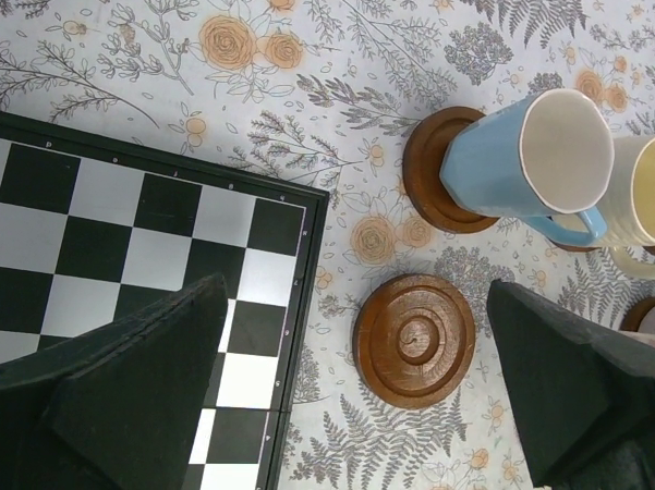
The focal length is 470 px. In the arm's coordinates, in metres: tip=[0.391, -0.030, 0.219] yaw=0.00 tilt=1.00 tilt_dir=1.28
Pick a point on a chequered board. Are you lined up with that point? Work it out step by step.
Chequered board: pixel (52, 236)
Going straight down, the gripper lands at: (250, 276)
Error right in the image ≈ -0.115 m
Error up in the image ≈ 0.024 m
Image right, in the arm's axes = (cos(yaw), sin(yaw)) = (cos(0.00), sin(0.00)) = (1.000, 0.000)
Image up, in the arm's axes = (-sin(yaw), cos(yaw)) = (0.000, 1.000)
Move = error right × image right + error up × image up = -0.115 × (1.000, 0.000) + 0.024 × (0.000, 1.000) = (-0.115, 0.024) m
New position = tip + move = (0.391, -0.030) + (-0.115, 0.024) = (0.276, -0.006) m
Distance to move = √((-0.115)² + 0.024²) = 0.117 m
Lined up (within 0.02 m)? 0.117 ≥ 0.02, so no
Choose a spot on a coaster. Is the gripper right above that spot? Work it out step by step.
Coaster: pixel (415, 323)
Going straight down, the gripper lands at: (250, 276)
Error right in the image ≈ 0.137 m
Error up in the image ≈ -0.040 m
Image right, in the arm's axes = (cos(yaw), sin(yaw)) = (cos(0.00), sin(0.00)) = (1.000, 0.000)
Image up, in the arm's axes = (-sin(yaw), cos(yaw)) = (0.000, 1.000)
Move = error right × image right + error up × image up = 0.137 × (1.000, 0.000) + (-0.040) × (0.000, 1.000) = (0.137, -0.040) m
New position = tip + move = (0.391, -0.030) + (0.137, -0.040) = (0.528, -0.070) m
Distance to move = √(0.137² + (-0.040)²) = 0.143 m
Lined up (within 0.02 m)? 0.143 ≥ 0.02, so no
